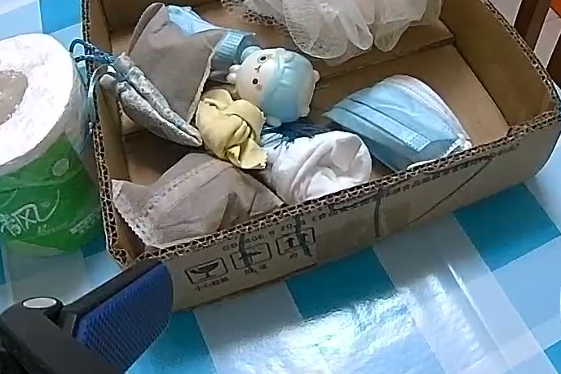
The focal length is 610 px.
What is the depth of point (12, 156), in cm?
27.2
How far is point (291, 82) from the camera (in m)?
0.366
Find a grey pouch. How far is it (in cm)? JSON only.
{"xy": [170, 66], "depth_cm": 36.7}
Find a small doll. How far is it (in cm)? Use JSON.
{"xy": [269, 91], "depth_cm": 36.4}
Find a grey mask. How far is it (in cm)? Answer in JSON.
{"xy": [196, 193], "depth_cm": 30.6}
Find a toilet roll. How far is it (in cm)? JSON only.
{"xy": [15, 140], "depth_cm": 27.8}
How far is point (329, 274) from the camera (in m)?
0.349
